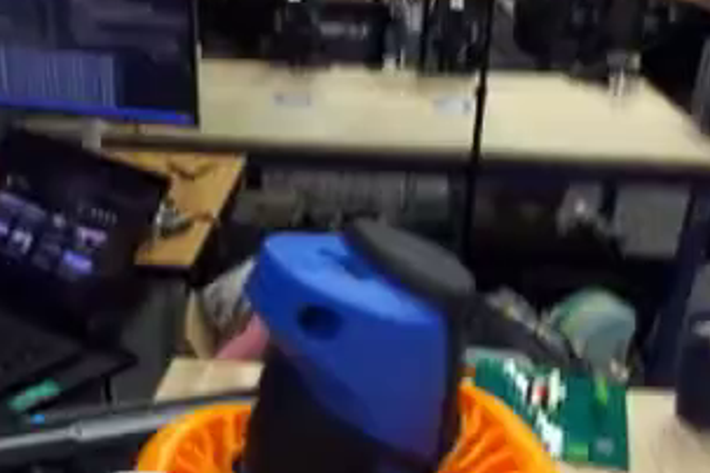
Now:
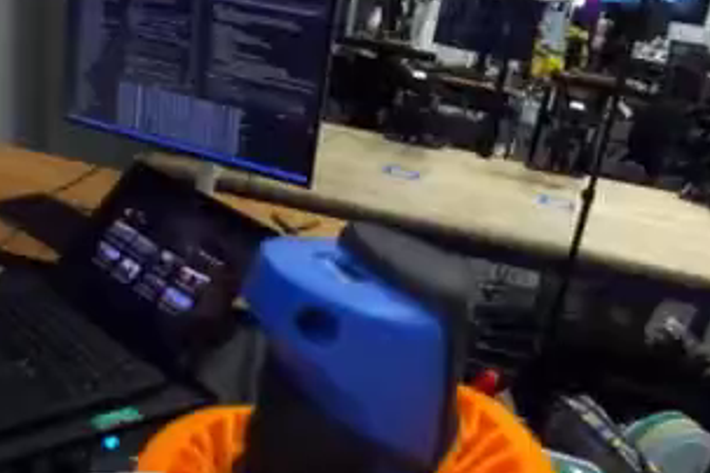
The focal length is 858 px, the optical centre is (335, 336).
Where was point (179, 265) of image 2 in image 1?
[72, 228]
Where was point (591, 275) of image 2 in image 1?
[496, 172]
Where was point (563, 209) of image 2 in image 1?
[459, 111]
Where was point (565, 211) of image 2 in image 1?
[462, 113]
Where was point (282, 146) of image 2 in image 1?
[161, 88]
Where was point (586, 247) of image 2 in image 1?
[487, 145]
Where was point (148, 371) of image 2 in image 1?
[59, 343]
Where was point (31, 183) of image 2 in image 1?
out of view
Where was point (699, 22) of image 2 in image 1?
out of view
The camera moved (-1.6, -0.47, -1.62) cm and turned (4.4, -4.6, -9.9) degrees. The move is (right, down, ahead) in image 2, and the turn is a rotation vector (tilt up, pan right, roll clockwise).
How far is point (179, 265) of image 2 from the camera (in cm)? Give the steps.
In image 1: (72, 228)
Lens distortion: small
Corrected for the turn = (72, 228) rotated by (-4.4, 4.6, 9.9) degrees = (163, 259)
Shift in x = 163 - 179 = -16 px
Pixels from centre = 163 - 335 = -172 px
Depth = (focal length × move right - pixels from centre × move ahead) / shift = (858 × (-1.6) - (-172) × (-1.62)) / (-16) = (-1372.8 - 278.64) / (-16) = -1651.44 / (-16) = 103.2 cm
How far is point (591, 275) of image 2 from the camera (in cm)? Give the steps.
In image 1: (496, 172)
Lens distortion: small
Corrected for the turn = (496, 172) rotated by (-4.4, 4.6, 9.9) degrees = (587, 273)
Shift in x = 587 - 591 = -4 px, too small to triangulate
Depth ≈ 217.1 cm
